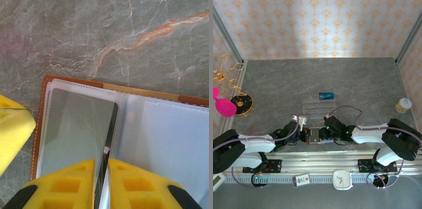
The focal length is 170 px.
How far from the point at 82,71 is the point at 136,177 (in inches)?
3.04

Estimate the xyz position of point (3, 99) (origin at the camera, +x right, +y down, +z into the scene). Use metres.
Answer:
(-0.063, -0.003, 0.105)

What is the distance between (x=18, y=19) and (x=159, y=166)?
6.97 inches

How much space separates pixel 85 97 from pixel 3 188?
0.147m

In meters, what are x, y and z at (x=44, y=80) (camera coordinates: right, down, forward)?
(-0.050, -0.020, 0.140)

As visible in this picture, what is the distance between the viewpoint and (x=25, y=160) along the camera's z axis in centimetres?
15.7

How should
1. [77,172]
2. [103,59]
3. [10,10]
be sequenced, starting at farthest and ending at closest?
[10,10]
[103,59]
[77,172]

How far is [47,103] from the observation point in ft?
0.449

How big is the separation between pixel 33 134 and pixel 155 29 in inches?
4.97

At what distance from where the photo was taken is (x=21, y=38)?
0.160 meters

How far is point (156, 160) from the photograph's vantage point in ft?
0.283

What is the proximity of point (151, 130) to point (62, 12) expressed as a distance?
110 millimetres

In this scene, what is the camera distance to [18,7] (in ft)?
0.535

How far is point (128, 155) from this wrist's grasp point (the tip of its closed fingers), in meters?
0.016

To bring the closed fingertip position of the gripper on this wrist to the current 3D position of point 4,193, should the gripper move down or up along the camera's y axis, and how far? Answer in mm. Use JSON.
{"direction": "down", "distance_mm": 60}

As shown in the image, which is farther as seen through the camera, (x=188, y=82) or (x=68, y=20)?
(x=68, y=20)

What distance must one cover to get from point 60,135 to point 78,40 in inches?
2.80

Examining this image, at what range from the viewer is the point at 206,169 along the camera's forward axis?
7.4 cm

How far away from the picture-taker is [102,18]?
10.9 cm

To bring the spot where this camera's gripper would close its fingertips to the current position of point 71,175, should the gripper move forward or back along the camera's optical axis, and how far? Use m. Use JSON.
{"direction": "back", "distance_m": 0.023}

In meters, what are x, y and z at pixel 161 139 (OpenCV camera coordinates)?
(0.028, 0.017, 0.085)

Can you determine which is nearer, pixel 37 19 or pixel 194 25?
pixel 194 25

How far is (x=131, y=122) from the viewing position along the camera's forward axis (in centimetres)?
9.5

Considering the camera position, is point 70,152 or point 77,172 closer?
point 77,172

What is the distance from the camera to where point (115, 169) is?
7.7 centimetres

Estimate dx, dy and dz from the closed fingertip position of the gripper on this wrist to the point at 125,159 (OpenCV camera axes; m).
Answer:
(0.013, -0.003, 0.004)

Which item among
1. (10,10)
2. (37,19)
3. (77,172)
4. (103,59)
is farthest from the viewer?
(10,10)
